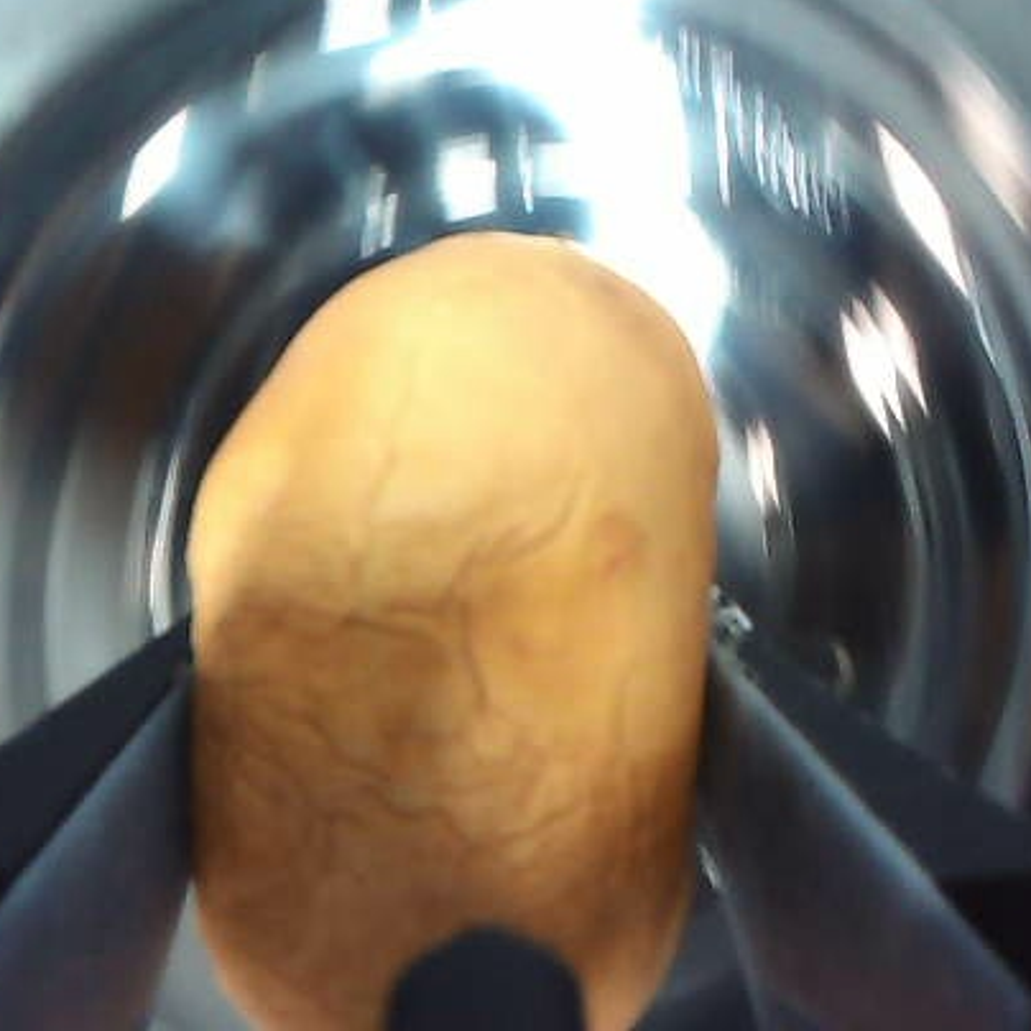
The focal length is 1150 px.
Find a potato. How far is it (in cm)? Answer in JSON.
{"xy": [447, 626], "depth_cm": 9.3}
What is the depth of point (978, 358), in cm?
20.4
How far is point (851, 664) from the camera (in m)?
0.237
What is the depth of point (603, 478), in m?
0.097
